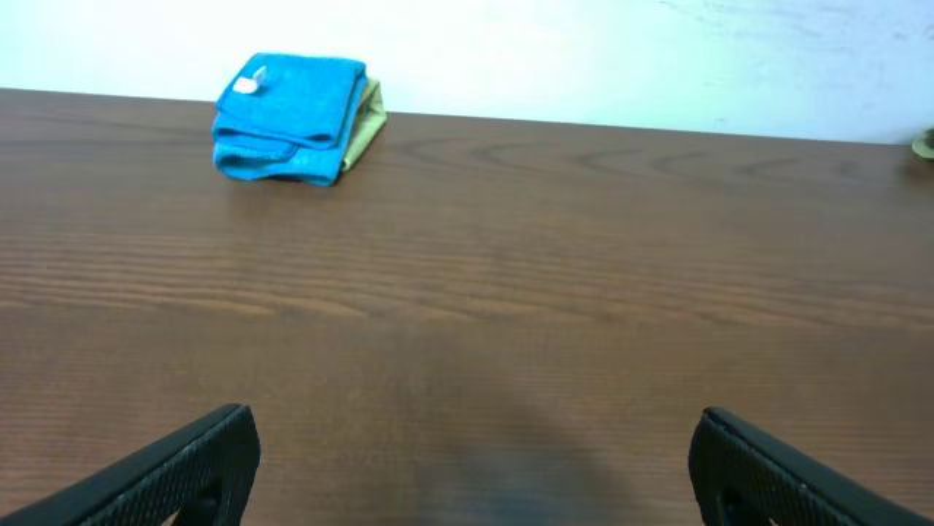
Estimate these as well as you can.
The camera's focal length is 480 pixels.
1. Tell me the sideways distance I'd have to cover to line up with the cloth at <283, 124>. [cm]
My estimate is 17.2 cm left.
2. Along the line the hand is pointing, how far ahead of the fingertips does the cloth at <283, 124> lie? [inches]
Something like 14.8 in.
